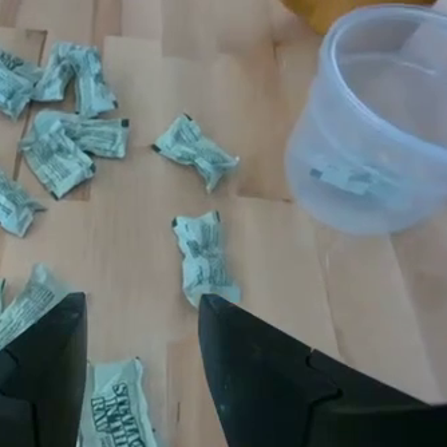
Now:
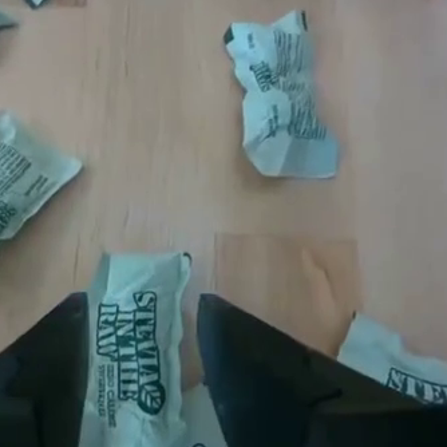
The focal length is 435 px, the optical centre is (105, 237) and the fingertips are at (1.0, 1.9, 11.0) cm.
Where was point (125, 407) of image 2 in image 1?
out of view
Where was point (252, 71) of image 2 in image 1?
[187, 245]
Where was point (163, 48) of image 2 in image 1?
[135, 228]
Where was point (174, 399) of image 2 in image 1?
[151, 446]
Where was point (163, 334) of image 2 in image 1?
[136, 408]
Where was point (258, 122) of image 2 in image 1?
[192, 275]
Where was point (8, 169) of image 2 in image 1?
[42, 298]
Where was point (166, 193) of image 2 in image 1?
[135, 317]
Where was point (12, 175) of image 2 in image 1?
[44, 302]
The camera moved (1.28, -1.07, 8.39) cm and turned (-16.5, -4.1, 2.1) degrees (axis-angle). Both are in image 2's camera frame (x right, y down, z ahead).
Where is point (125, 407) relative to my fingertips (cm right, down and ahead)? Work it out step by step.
Same point in image 1: out of view, so can't triangulate
Depth ≈ 11.4 cm
Right of the camera = (x − centre x) × depth / focal length = (125 − 105) × 11.4 / 435 = 0.5 cm
Down from the camera = (y − centre y) × depth / focal length = (407 − 237) × 11.4 / 435 = 4.5 cm
From the fingertips = (right, down, depth) − fingertips = (0.5, 4.5, 11.4) − (1.0, 1.9, 11.0) = (-0.5, 2.6, 0.4) cm
Between the fingers? no
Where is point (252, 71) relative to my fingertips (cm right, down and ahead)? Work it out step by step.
Same point in image 1: (187, 245)
Lens distortion: small
Without the rotation = (187, 245) rotated by (16.5, 4.1, -2.1) degrees = (222, 112)
Disparity in y = 112 − 71 = 41 px
Pixels from centre = 112 − 237 = -125 px
Depth = (focal length × move down − pixels from centre × move ahead) / disparity = (435 × (-1.07) − (-125) × 8.39) / 41 = (-465.45 − (-1048.75)) / 41 = 583.3 / 41 = 14.2 cm
Right of the camera = (x − centre x) × depth / focal length = (252 − 105) × 14.2 / 435 = 4.8 cm
Down from the camera = (y − centre y) × depth / focal length = (71 − 237) × 14.2 / 435 = -5.4 cm
From the fingertips = (right, down, depth) − fingertips = (4.8, -5.4, 14.2) − (1.0, 1.9, 11.0) = (3.8, -7.3, 3.2) cm
Between the fingers? no
